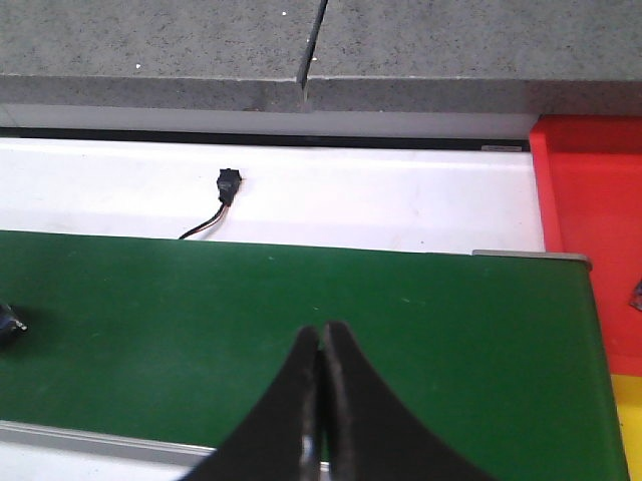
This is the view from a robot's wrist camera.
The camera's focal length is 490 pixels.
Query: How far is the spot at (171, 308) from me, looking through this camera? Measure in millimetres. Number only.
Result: 357
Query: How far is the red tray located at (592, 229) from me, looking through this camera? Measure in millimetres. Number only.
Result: 436
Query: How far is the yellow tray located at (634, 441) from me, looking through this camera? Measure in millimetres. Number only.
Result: 336
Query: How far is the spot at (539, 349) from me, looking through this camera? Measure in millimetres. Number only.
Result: 311
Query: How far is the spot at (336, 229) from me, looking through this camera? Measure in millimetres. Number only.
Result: 468
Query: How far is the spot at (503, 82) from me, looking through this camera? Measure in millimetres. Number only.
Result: 429
